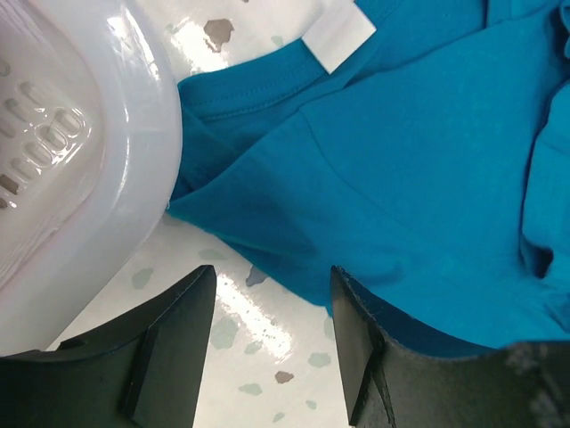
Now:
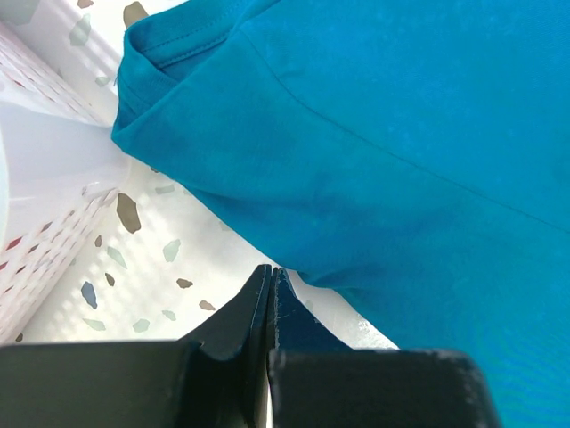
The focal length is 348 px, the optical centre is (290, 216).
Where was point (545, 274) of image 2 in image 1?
[438, 293]
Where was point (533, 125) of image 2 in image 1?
[444, 196]
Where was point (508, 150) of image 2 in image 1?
[428, 211]
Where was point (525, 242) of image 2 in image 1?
[429, 273]
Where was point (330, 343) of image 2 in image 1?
on the gripper
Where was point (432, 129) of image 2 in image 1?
[385, 192]
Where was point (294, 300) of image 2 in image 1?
on the gripper
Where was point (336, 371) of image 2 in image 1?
on the gripper
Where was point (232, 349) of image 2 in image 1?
on the gripper
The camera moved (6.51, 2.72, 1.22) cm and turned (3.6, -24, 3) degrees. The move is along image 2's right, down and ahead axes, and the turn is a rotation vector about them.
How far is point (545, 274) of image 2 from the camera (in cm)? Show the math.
Same point in image 1: (438, 293)
Lens distortion: small
With the camera's turn undone = (438, 293) rotated by (-3.6, 24, -3) degrees = (677, 333)
Shift in x = 677 − 545 = 132 px
Pixels from centre = 677 − 290 = 387 px
Depth = (focal length × move right − pixels from centre × move ahead) / shift = (348 × 6.51 − 387 × 1.22) / 132 = (2265.48 − 472.14) / 132 = 1793.34 / 132 = 13.6 cm
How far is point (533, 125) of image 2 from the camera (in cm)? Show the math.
Same point in image 1: (444, 196)
Lens distortion: small
With the camera's turn undone = (444, 196) rotated by (-3.6, 24, -3) degrees = (672, 199)
Shift in x = 672 − 533 = 139 px
Pixels from centre = 672 − 290 = 382 px
Depth = (focal length × move right − pixels from centre × move ahead) / shift = (348 × 6.51 − 382 × 1.22) / 139 = (2265.48 − 466.04) / 139 = 1799.44 / 139 = 12.9 cm
